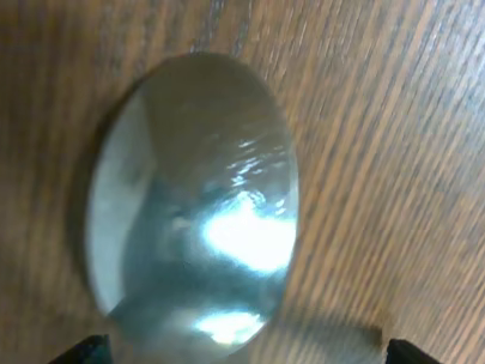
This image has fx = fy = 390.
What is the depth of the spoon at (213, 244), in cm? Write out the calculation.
Actual span ~ 4.7 cm
Edges: (86, 231), (292, 252)
Span in the image = sqrt((292 - 86)**2 + (252 - 231)**2) = 207 px
Distance = focal length * actual span / span in the image = 390 * 4.7 / 207 = 8.9 cm
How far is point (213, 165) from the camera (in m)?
0.081
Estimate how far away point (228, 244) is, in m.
0.084
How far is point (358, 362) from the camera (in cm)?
10.2
